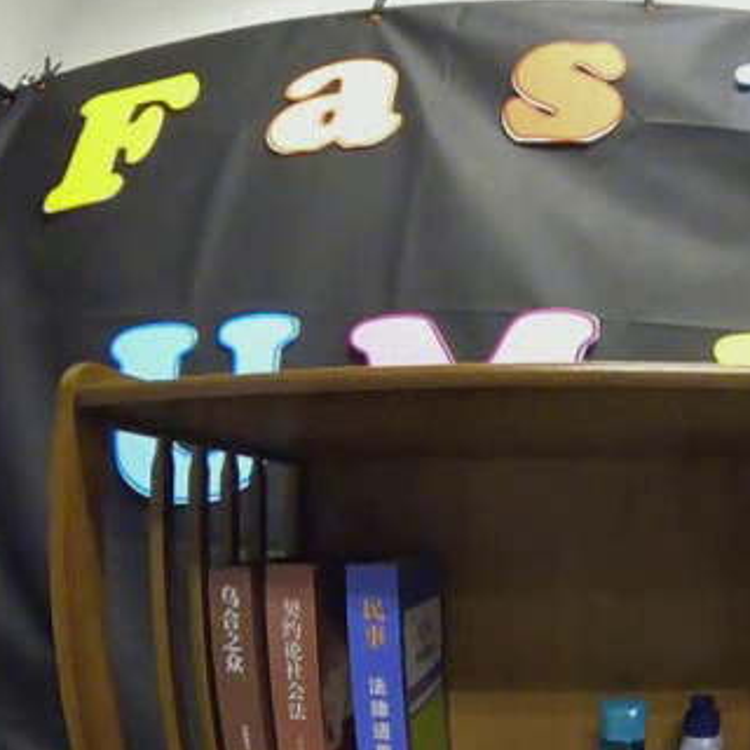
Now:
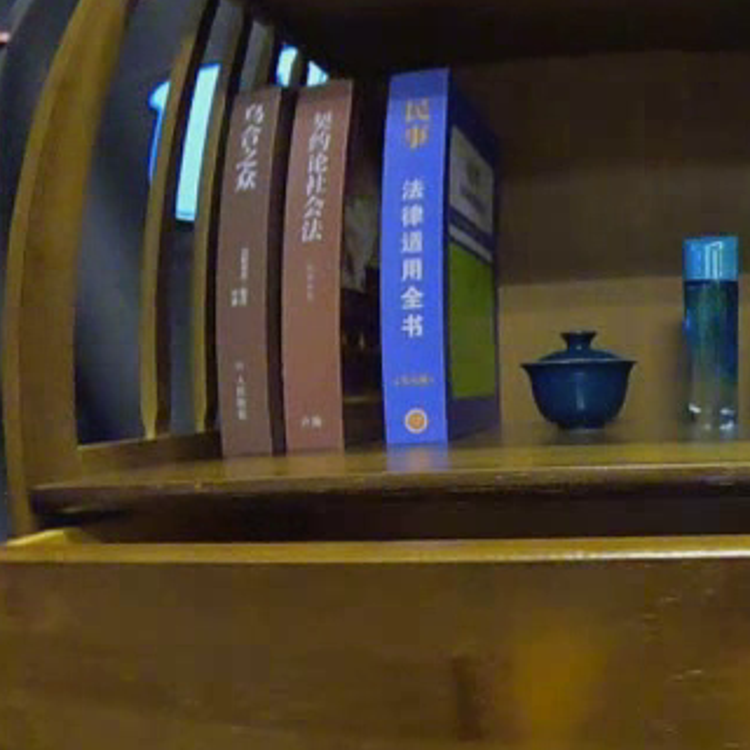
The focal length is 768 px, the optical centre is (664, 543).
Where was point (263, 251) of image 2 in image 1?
[260, 725]
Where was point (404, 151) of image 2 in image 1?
[365, 648]
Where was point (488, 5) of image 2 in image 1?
[429, 442]
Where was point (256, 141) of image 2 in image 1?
[237, 627]
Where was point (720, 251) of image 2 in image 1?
[630, 717]
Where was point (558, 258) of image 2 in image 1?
[499, 670]
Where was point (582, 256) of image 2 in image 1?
[518, 668]
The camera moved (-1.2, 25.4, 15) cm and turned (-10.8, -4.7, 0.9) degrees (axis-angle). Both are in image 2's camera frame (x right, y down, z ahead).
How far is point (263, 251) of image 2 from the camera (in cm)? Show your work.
In image 1: (260, 725)
Lens distortion: too large to triangulate
Depth: about 37.5 cm
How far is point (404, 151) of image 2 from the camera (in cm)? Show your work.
In image 1: (365, 648)
Lens distortion: too large to triangulate
Depth: about 38.1 cm
